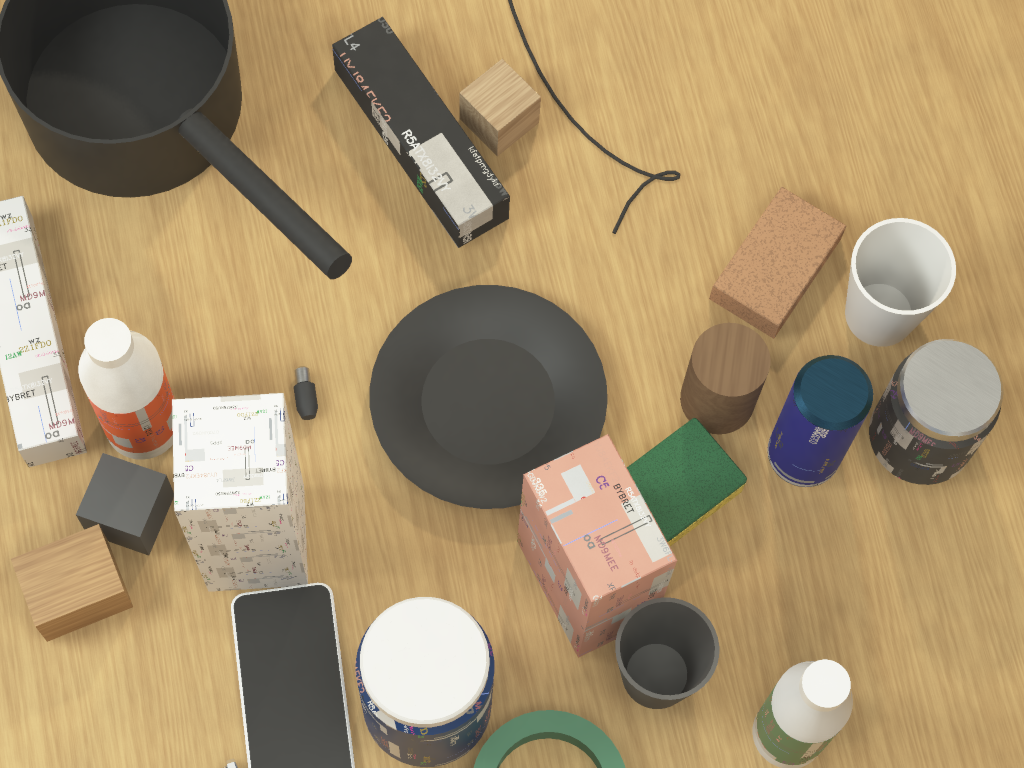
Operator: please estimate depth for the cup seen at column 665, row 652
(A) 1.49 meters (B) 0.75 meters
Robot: A
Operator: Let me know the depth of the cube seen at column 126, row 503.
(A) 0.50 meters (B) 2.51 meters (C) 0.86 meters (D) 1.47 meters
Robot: D
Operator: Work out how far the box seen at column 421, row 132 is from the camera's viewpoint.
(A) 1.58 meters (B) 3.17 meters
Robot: A
